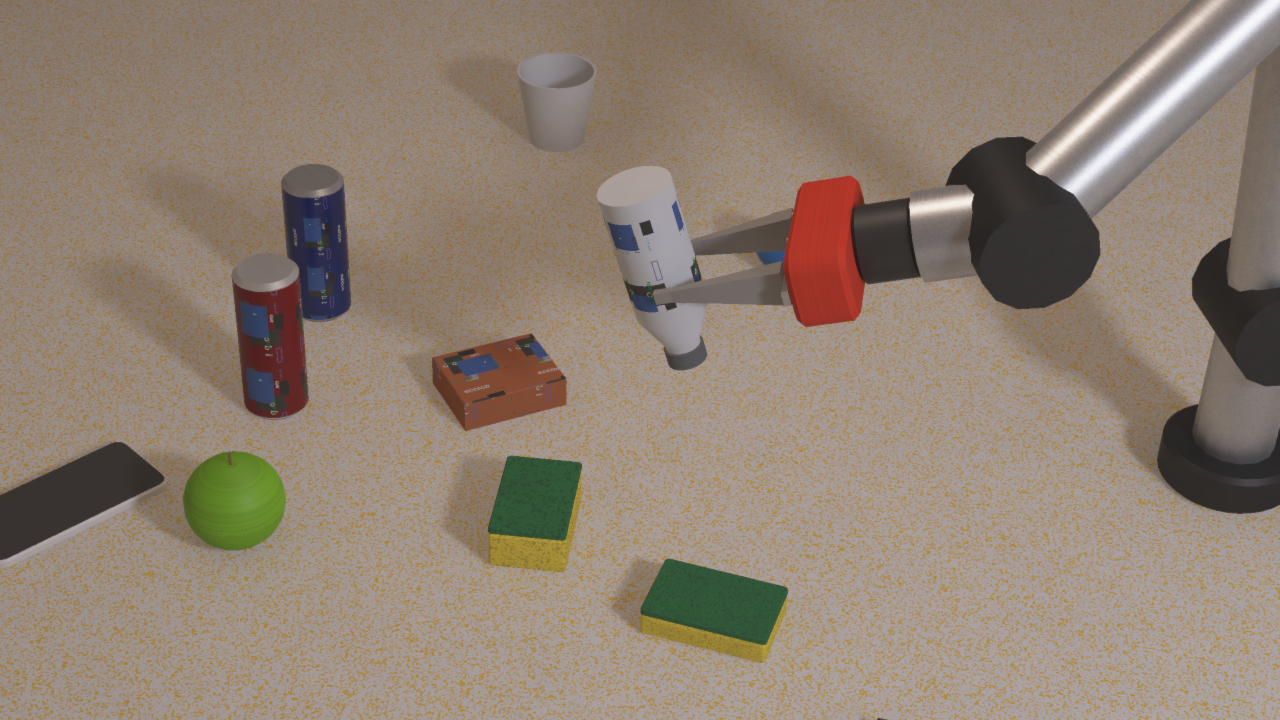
### Please estimate how far the cup at column 556, row 99 lies from the box at column 499, row 381. Answer in a sentence.
The distance is about 0.42 m.

### I'm trying to figure out if the bottle at column 655, row 258 or the cup at column 556, row 99 is closer to the camera. Which? Tell me briefly.
Looks like the bottle.

### From the camera, how far is the box at column 499, row 381? Tell me briefly.
About 1.73 m.

### What distance is pixel column 255, row 537 from the camera at? Answer in a sentence.
I'd estimate 1.57 m.

### Estimate the distance between the camera and pixel column 38, row 425. Tell me briefly.
About 1.71 m from the camera.

### Tell me if the sponge at column 714, row 610 is nearer to the camera than 3 m.
Yes

### I want to know how far pixel column 811, row 616 is from the camera. Tell me briefly.
Somewhere near 1.55 m.

### In terms of distance to the camera, which is greater: pixel column 72, row 105 or pixel column 1252, row 326? Tell me briefly.
pixel column 72, row 105

